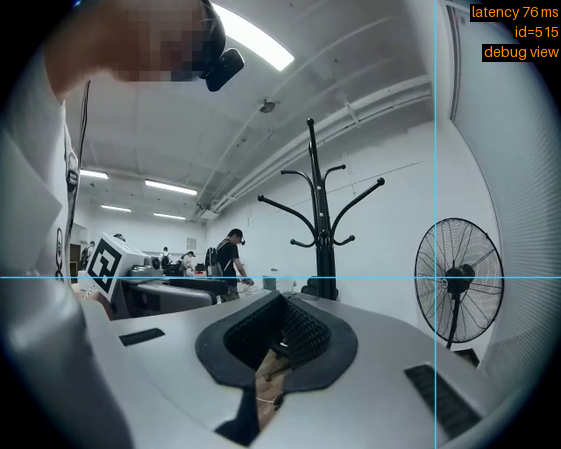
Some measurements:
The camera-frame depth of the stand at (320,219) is 1.3 feet.
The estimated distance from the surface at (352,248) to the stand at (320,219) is 4.3 feet.
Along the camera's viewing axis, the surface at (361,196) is 1.1 feet out.
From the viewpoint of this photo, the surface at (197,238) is 17.0 feet away.
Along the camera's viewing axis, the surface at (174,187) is 8.0 feet out.
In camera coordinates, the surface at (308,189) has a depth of 6.6 feet.
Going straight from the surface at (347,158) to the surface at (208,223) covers 19.9 feet.
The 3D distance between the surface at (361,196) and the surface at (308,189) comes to 5.8 feet.
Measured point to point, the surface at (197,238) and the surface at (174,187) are 11.0 feet apart.
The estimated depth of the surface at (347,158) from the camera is 5.3 feet.
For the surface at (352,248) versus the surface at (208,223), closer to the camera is the surface at (352,248).
